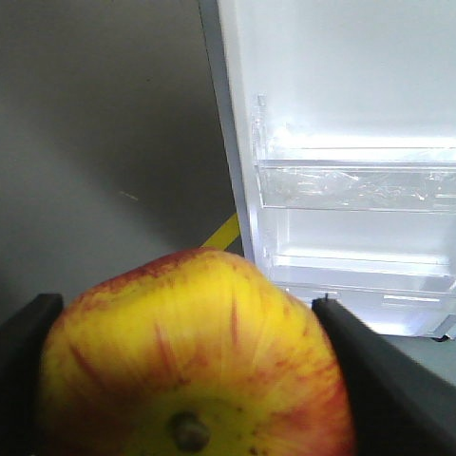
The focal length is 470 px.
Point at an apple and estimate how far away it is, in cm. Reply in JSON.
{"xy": [185, 355], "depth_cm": 8.7}
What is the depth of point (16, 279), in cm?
137.4
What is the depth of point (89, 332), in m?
0.090
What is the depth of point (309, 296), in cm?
71.2
